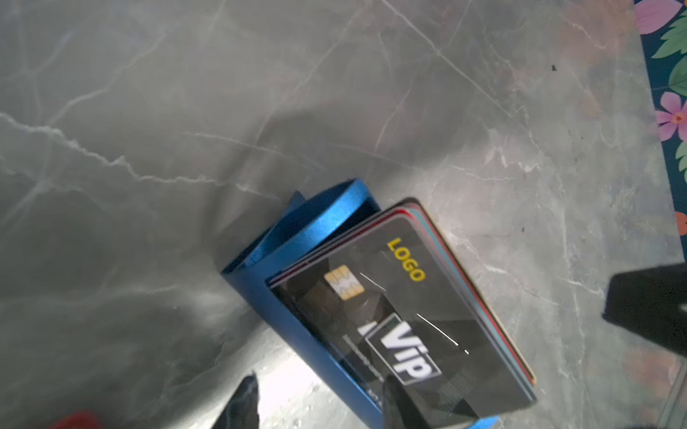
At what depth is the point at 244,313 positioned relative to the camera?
118 millimetres

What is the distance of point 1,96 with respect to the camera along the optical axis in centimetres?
8.4

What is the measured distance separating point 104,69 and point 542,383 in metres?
0.283

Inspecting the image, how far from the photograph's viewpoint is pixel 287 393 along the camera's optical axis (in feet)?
0.411

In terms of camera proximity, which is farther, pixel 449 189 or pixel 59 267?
pixel 449 189

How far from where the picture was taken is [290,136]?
5.14 inches

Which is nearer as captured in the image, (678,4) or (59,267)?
(59,267)

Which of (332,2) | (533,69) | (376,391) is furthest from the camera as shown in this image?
(533,69)

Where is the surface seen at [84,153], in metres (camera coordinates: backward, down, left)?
(-0.094, -0.018, 0.079)

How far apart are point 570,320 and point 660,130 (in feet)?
0.959

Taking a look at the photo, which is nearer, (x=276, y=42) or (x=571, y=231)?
(x=276, y=42)

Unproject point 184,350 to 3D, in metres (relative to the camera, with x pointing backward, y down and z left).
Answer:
(-0.107, 0.043, 0.054)

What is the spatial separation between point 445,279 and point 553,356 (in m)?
0.191

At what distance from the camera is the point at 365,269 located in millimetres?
95

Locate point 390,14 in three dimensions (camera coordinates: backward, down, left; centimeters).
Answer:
(-16.3, -9.6, -2.4)

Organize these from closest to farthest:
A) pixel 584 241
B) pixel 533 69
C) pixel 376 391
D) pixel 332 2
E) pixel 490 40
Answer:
pixel 376 391
pixel 332 2
pixel 490 40
pixel 533 69
pixel 584 241

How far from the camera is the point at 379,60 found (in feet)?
0.516

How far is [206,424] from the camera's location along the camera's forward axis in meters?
0.110

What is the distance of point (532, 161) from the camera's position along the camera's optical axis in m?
0.226

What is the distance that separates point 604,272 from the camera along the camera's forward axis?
27.7cm

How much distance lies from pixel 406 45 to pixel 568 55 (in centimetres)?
18.1

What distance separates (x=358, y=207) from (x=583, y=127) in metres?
0.268

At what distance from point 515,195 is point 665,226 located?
0.300m
